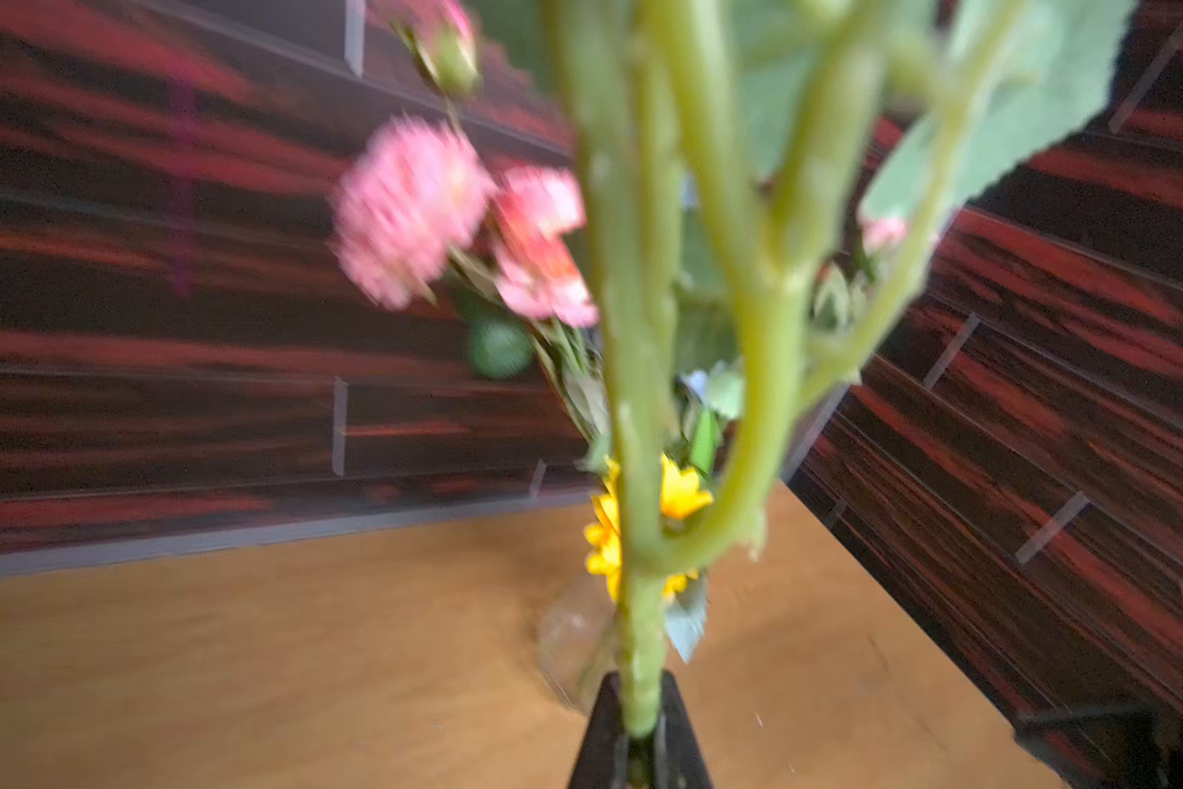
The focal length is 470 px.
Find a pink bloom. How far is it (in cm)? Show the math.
Position in the image: (409, 202)
Endpoints: (352, 280), (462, 136)
Size in the image = √((462 − 352)² + (280 − 136)²) = 181 px
Real size ≈ 7.4 cm
Distance = focal length × real size ÷ size in the image = 470 × 7.4 ÷ 181 = 19.2 cm
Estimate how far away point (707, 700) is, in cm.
47.2
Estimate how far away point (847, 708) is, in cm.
52.2
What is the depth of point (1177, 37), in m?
0.50
